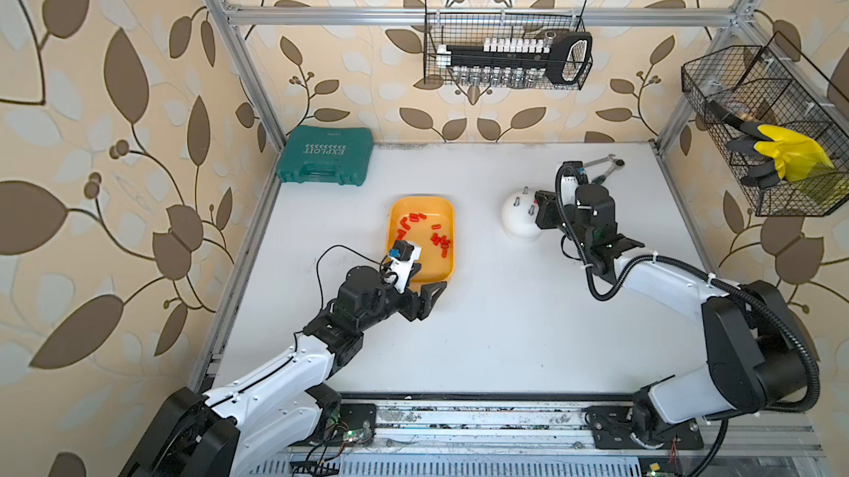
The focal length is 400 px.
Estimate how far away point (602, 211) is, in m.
0.677
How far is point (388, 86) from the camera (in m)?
1.109
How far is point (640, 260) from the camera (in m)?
0.602
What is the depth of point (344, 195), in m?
1.116
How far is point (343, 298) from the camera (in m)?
0.637
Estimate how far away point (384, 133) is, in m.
1.238
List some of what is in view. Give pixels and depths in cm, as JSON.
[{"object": "black pliers in basket", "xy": [763, 173], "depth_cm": 65.0}, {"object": "yellow rubber glove", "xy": [794, 156], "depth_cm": 69.9}, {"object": "green plastic tool case", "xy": [344, 156], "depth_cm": 114.0}, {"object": "socket set holder rail", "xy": [562, 57], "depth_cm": 85.3}]
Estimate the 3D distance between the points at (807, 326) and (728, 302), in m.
0.499
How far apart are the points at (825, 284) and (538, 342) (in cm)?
53.7
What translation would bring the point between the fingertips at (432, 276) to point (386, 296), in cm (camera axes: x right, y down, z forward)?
-7.9, 1.2, -10.4
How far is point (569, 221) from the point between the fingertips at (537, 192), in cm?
14.5
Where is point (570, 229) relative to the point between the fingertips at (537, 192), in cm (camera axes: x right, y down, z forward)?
3.1, 6.7, -14.6
